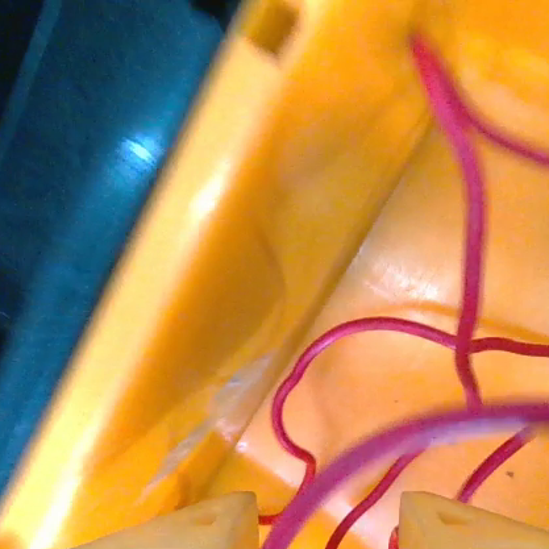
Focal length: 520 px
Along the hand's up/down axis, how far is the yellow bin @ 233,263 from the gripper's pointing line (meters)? up 0.046
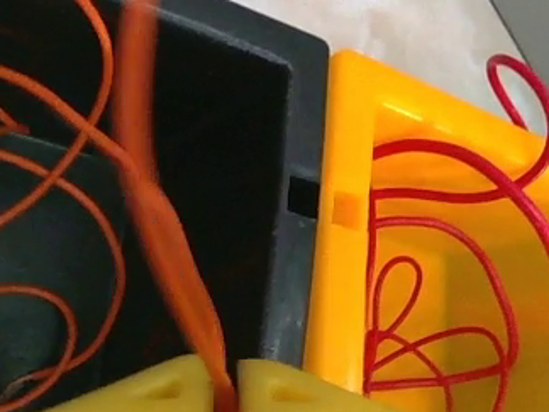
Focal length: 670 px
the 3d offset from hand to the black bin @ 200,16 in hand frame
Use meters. left 0.005; up 0.040; forward 0.053
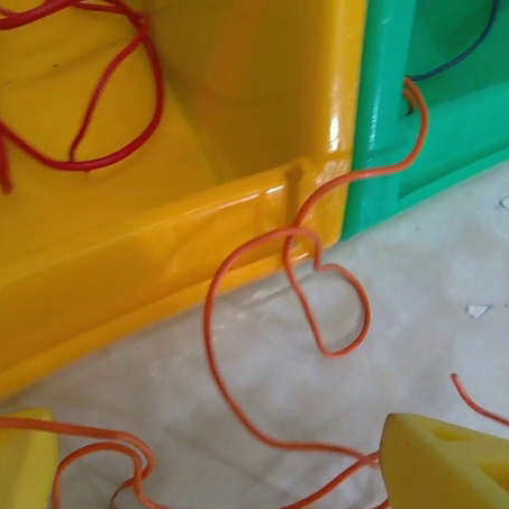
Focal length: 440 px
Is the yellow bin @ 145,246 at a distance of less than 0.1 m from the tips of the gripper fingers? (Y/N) Y
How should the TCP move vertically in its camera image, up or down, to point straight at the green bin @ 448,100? up
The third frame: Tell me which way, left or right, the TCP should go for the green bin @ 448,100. right
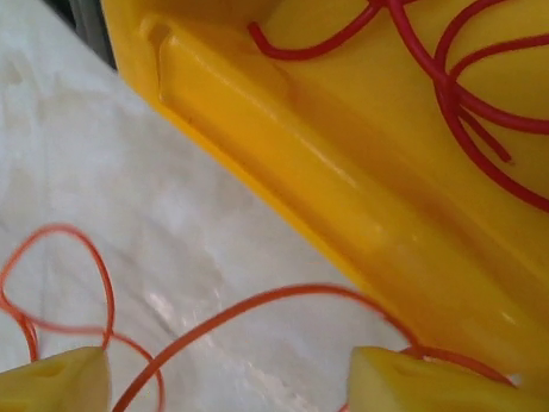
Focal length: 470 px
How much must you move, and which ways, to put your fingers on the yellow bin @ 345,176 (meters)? right 0.021; up 0.038; forward 0.009
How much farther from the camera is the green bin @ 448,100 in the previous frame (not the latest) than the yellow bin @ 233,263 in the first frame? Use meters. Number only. 0.042
